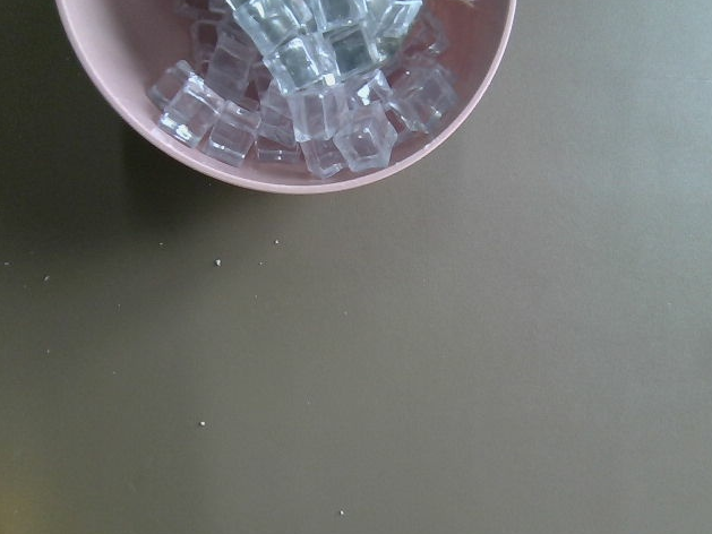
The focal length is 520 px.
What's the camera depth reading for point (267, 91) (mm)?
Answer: 262 mm
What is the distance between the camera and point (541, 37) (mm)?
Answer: 338 mm
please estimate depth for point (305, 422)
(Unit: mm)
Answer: 332 mm
